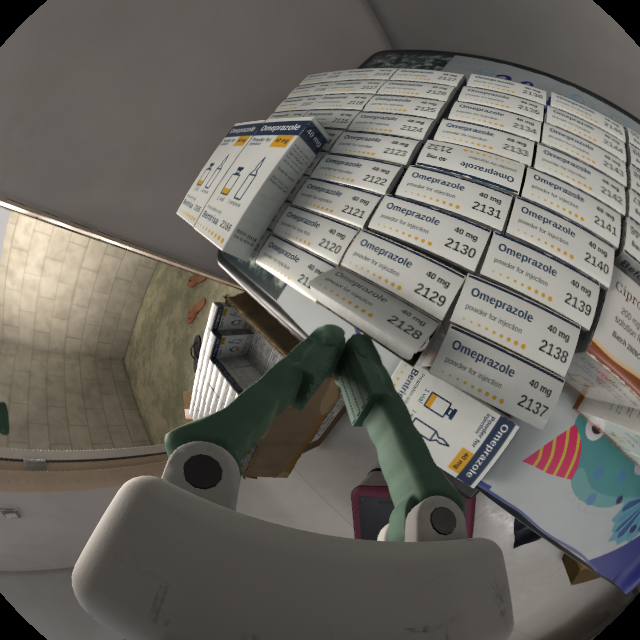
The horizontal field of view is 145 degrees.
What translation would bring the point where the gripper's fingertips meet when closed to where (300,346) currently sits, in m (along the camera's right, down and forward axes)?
(-0.019, -0.005, -0.025)

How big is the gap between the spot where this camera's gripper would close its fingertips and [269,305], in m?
0.207

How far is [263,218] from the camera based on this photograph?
168mm

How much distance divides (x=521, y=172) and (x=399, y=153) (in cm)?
7.7

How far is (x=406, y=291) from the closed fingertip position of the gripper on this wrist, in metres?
0.047

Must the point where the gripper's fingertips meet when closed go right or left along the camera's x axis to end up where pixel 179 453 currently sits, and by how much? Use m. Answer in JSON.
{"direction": "left", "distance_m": 0.044}

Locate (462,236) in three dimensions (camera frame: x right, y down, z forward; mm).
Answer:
(70, -41, 107)

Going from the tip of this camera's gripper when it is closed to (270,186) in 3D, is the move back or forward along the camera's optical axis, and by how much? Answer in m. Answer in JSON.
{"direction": "forward", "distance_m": 0.022}

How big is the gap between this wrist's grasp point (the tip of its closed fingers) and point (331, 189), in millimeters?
105

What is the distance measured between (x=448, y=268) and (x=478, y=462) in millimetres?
161

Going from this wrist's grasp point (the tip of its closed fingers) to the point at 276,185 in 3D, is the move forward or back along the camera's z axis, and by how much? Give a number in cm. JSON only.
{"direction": "forward", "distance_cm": 2.5}

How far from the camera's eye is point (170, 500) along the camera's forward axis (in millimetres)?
30

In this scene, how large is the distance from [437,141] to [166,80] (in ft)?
1.457

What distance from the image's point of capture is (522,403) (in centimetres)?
8.1

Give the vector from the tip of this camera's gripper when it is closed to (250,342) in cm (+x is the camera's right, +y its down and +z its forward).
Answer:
(-19.8, 4.4, 52.9)

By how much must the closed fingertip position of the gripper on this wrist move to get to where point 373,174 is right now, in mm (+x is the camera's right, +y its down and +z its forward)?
(23, -108, 4)

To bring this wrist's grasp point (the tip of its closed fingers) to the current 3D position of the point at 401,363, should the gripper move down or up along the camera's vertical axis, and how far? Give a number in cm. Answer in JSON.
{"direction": "down", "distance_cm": 2.0}

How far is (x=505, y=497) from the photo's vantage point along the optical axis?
14.7cm

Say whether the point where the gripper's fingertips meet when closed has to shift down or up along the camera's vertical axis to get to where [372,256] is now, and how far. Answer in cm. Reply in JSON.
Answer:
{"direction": "up", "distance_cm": 5.0}

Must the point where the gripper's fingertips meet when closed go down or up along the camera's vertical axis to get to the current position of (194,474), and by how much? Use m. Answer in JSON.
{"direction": "down", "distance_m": 0.018}
